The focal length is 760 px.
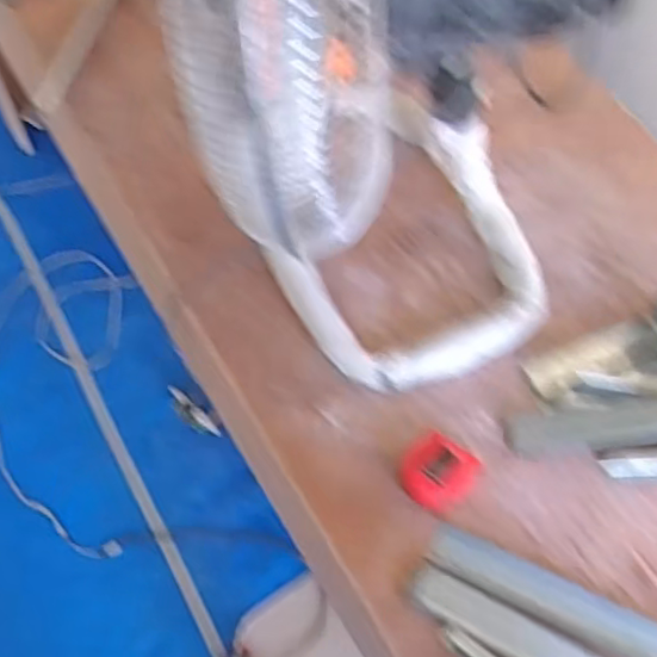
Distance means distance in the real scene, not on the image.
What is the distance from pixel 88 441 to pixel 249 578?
0.41 m

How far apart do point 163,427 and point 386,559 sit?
0.86m

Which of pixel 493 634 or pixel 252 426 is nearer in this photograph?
pixel 493 634

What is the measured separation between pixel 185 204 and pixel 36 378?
85.7cm

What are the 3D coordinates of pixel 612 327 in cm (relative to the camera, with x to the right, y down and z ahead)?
(30.8, 0.0, 84.3)

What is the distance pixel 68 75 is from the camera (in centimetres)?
89.4

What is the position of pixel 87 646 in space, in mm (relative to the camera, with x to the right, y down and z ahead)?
(-420, 556, 1278)

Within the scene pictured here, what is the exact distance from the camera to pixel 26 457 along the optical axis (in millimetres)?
1423

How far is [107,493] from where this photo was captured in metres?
1.40

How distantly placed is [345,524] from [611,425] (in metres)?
0.27

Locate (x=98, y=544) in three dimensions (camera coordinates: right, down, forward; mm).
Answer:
(-421, 395, 1349)

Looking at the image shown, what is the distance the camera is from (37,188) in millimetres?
1669

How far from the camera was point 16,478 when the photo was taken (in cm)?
139.5

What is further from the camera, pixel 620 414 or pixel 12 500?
pixel 12 500

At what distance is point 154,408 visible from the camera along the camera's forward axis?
1.47 meters

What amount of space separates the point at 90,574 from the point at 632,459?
985mm

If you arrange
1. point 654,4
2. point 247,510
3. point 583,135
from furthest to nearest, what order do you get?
point 654,4, point 247,510, point 583,135

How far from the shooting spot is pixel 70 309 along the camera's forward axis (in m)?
1.57

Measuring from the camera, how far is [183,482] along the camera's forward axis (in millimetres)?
1434

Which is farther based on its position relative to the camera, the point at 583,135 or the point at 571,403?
the point at 583,135

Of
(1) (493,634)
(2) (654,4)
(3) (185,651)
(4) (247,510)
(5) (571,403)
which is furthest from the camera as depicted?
(2) (654,4)

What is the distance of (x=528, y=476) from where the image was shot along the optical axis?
28.95 inches

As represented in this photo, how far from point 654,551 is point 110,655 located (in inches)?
37.57
